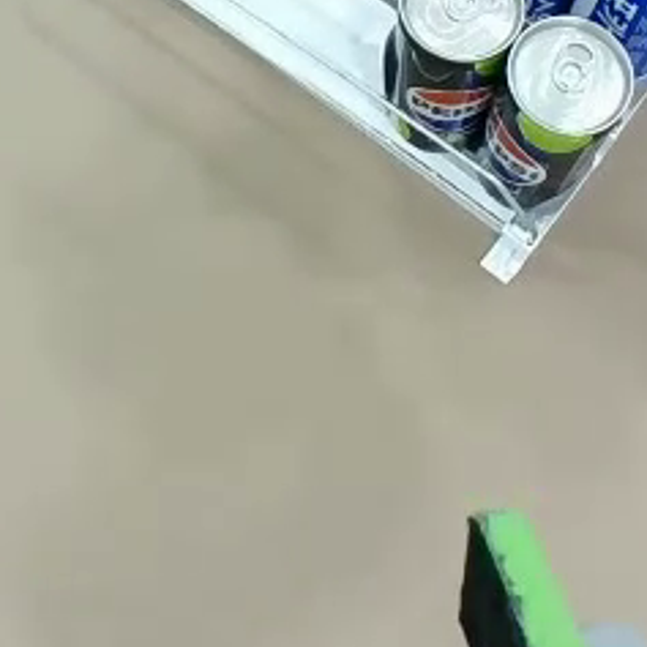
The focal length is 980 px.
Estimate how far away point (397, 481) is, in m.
0.46
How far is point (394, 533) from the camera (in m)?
0.46
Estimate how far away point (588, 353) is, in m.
0.46
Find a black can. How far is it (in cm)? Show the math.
Position in the image: (459, 17)
Opposite edges: (394, 33), (498, 68)
Size in pixels = √((498 − 394)² + (68 − 33)²) = 110 px
True size ≈ 4.5 cm
Distance = focal length × true size / size in pixels = 980 × 4.5 / 110 = 40.1 cm
